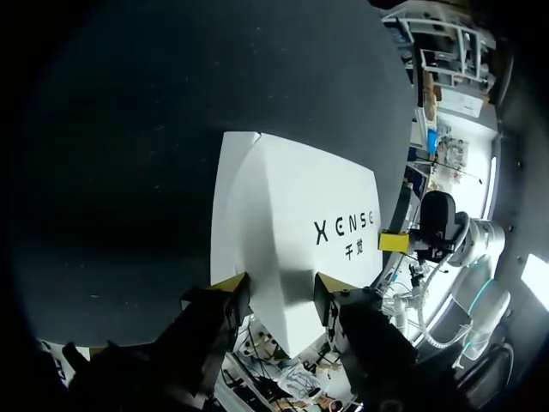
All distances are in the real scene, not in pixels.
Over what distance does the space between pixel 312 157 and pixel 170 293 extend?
6.53 inches

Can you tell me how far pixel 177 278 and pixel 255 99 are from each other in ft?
0.538

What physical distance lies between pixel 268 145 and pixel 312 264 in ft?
0.270

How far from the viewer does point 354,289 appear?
0.084 m

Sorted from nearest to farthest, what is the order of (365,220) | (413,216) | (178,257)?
(178,257) → (365,220) → (413,216)

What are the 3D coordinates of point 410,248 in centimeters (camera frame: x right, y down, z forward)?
(16.8, 4.7, 19.1)

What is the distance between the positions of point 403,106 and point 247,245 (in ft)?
1.988

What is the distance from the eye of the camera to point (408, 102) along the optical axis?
441mm

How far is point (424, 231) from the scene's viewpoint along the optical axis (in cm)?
22.6

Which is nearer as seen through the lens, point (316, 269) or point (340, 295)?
point (340, 295)

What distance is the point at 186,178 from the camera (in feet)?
0.374

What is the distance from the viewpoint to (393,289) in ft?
10.164

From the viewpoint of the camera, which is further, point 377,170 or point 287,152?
point 377,170

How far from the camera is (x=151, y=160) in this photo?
3.63 inches

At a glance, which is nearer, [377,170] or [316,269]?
[316,269]

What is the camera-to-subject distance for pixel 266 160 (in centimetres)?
10.0

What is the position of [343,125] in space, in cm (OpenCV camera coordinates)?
(8.3, -11.8, 21.7)

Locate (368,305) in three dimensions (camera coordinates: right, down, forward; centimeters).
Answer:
(4.1, 4.4, 7.1)

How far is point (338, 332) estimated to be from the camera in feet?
0.203

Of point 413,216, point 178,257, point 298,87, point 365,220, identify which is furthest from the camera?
point 413,216

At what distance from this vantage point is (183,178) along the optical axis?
0.112 meters

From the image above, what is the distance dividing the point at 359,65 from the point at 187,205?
316 mm

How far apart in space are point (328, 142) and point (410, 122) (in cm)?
58.1
